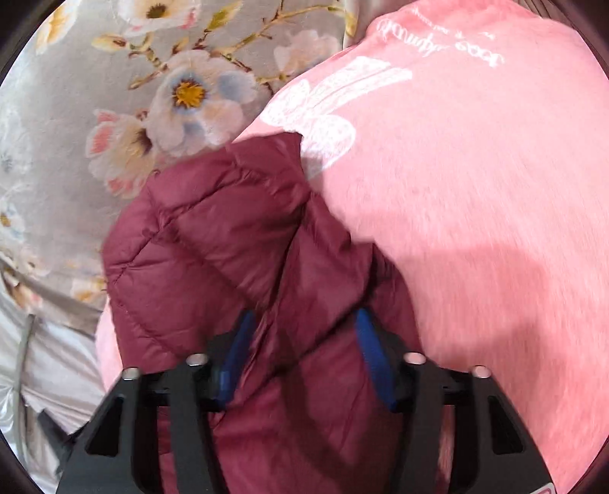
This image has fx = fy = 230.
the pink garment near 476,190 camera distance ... 0.115 metres
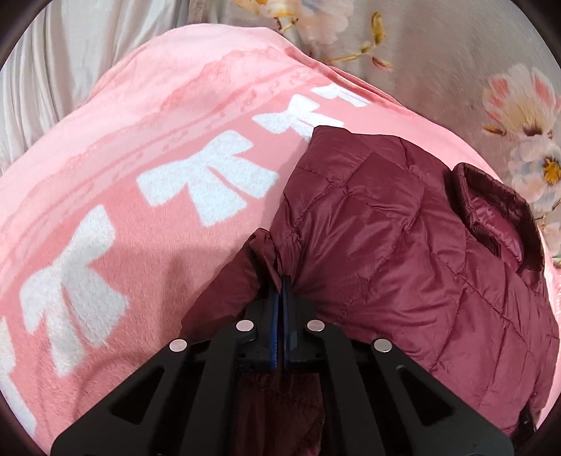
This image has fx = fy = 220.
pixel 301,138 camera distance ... 0.231 metres
